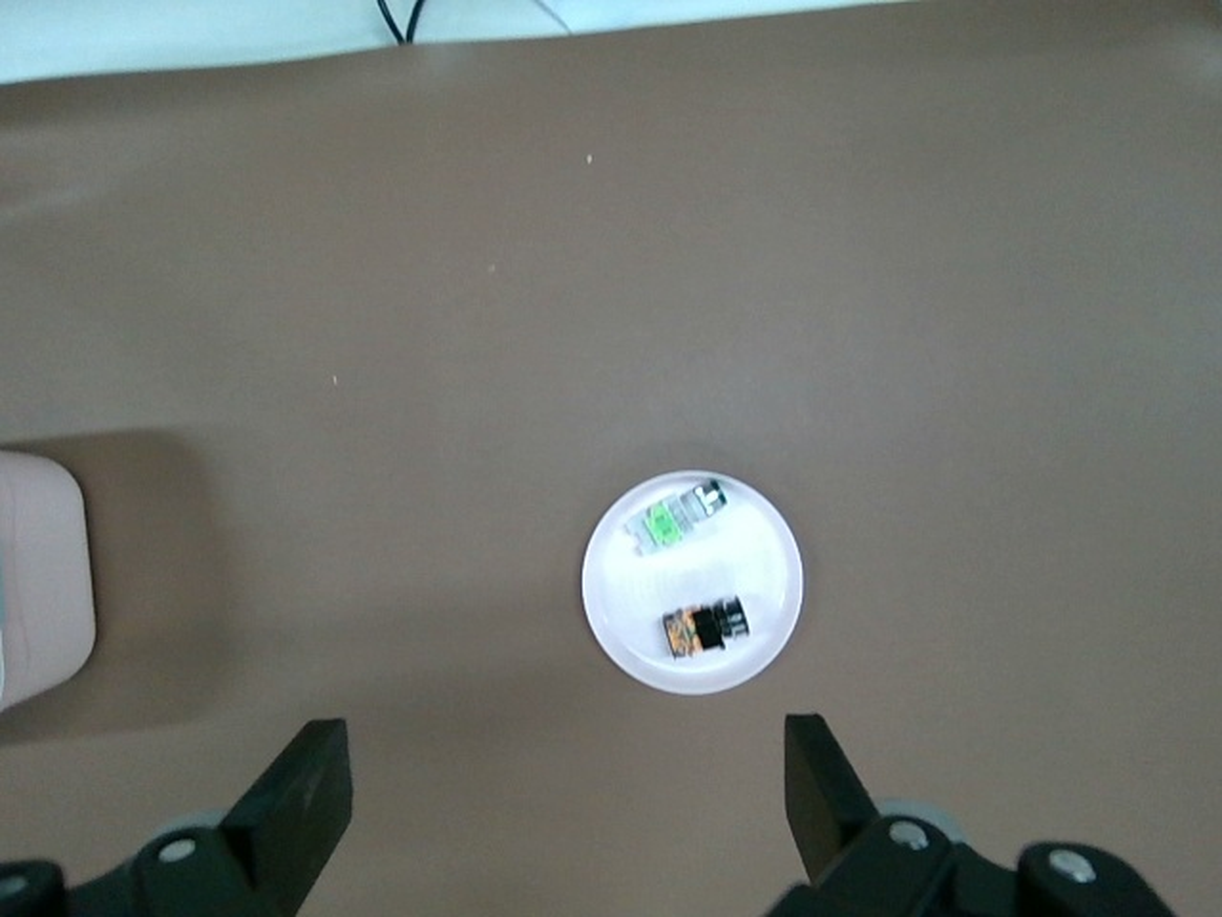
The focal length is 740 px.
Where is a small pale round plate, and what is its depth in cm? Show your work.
Location: (739, 553)
Opposite edges: (614, 504), (770, 661)
Apparent size = sqrt((770 - 614)**2 + (661 - 504)**2) = 221 px
Actual size ~ 18.7 cm
Distance = focal length * actual size / apparent size = 740 * 18.7 / 221 = 62.6 cm
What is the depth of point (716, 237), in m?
0.645
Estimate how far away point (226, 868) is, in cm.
9.9
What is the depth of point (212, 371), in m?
0.645
